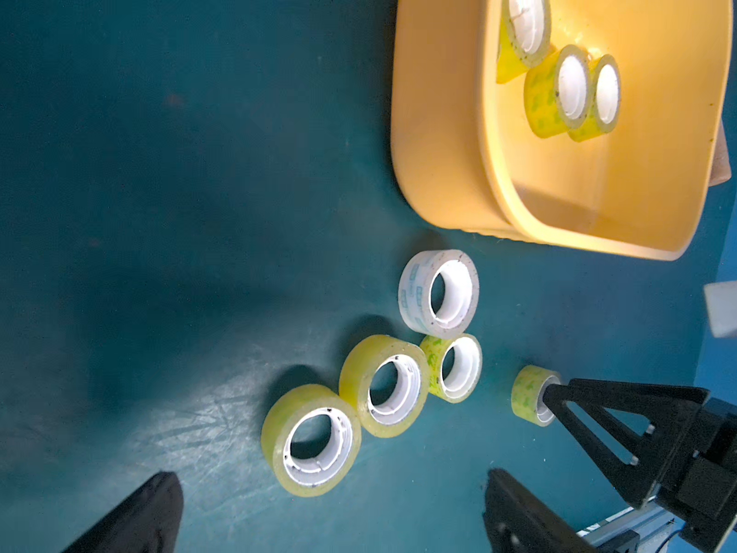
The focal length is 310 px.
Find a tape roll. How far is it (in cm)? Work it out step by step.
Position in the image: (309, 477)
Edges: (274, 404), (345, 474)
Size in pixels = sqrt((345 - 274)^2 + (474 - 404)^2) = 100 px
Physical size ≈ 4.7 cm
Depth = focal length * physical size / size in pixels = 310 * 4.7 / 100 = 14.6 cm
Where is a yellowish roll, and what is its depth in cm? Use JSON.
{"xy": [533, 379], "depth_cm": 23.4}
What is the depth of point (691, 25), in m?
0.194
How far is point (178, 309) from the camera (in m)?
0.119
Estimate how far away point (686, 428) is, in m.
0.176
